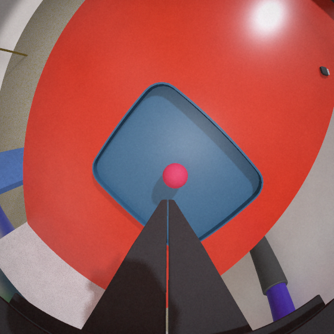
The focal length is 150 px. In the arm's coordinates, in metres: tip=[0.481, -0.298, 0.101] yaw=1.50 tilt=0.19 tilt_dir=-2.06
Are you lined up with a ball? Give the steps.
Ball: at (174, 175)
Going straight down, the gripper lands at: (183, 160)
Offset right in the picture ≈ -0.010 m
Offset up in the picture ≈ -0.015 m
Picture right, in the arm's axes = (cos(yaw), sin(yaw)) = (cos(1.50), sin(1.50)) = (0.071, 0.997)
Picture up, in the arm's axes = (-sin(yaw), cos(yaw)) = (-0.997, 0.071)
Move = offset right · picture right + offset up · picture up = -0.010 · (0.071, 0.997) + (-0.015) · (-0.997, 0.071) = (0.014, -0.011) m
Target = tip + move = (0.481, -0.298) + (0.014, -0.011) = (0.495, -0.309) m
Distance to move = √(0.014² + (-0.011)²) = 0.018 m
Lined up (within 0.02 m)? 0.018 < 0.02, so yes
